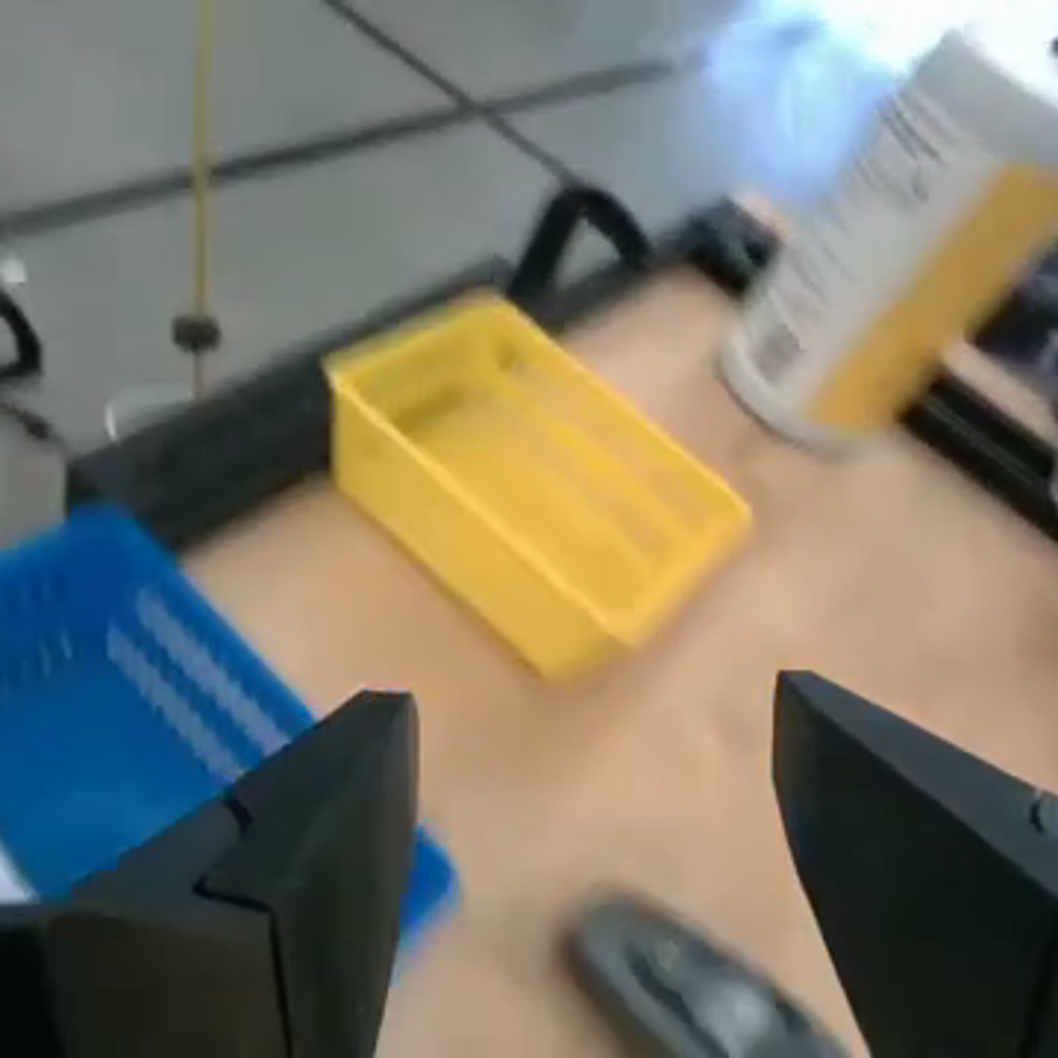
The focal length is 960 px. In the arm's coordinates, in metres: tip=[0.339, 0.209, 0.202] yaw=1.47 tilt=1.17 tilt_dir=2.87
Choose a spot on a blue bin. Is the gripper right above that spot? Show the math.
Blue bin: at (54, 674)
Where the gripper would land: below the image
Offset right in the image: about -0.086 m
Offset up in the image: about 0.118 m
Image right, in the arm's axes = (cos(yaw), sin(yaw)) = (cos(1.47), sin(1.47)) = (0.101, 0.995)
Image up, in the arm's axes = (-sin(yaw), cos(yaw)) = (-0.995, 0.101)
Move = offset right * image right + offset up * image up = -0.086 * (0.101, 0.995) + 0.118 * (-0.995, 0.101) = (-0.126, -0.074) m
New position = tip + move = (0.339, 0.209) + (-0.126, -0.074) = (0.213, 0.135) m
Distance to move = sqrt((-0.126)^2 + (-0.074)^2) = 0.146 m
Lined up (within 0.02 m)? 0.146 >= 0.02, so no
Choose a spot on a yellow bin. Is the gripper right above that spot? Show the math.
Yellow bin: at (556, 509)
Where the gripper would land: below the image
Offset right in the image: about 0.090 m
Offset up in the image: about 0.254 m
Image right, in the arm's axes = (cos(yaw), sin(yaw)) = (cos(1.47), sin(1.47)) = (0.101, 0.995)
Image up, in the arm's axes = (-sin(yaw), cos(yaw)) = (-0.995, 0.101)
Move = offset right * image right + offset up * image up = 0.090 * (0.101, 0.995) + 0.254 * (-0.995, 0.101) = (-0.244, 0.115) m
New position = tip + move = (0.339, 0.209) + (-0.244, 0.115) = (0.095, 0.324) m
Distance to move = sqrt((-0.244)^2 + 0.115^2) = 0.270 m
Lined up (within 0.02 m)? 0.270 >= 0.02, so no
